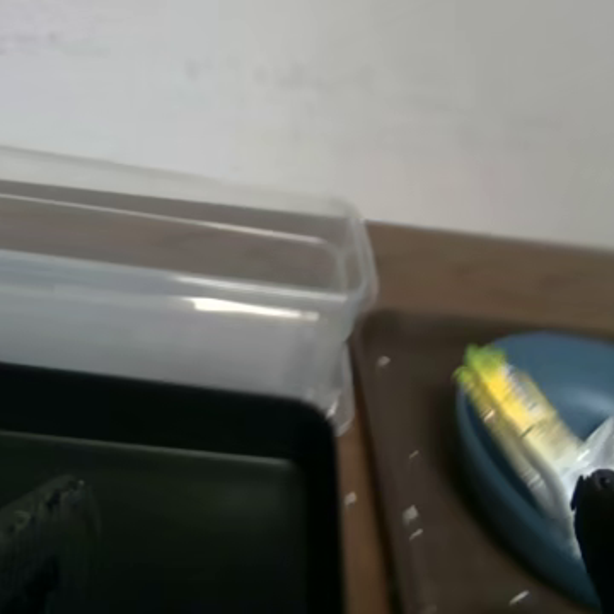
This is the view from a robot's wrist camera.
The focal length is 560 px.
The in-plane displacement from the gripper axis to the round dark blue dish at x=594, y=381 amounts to 18.5 cm to the right and 14.6 cm down.
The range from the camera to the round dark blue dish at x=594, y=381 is 38.9 cm.
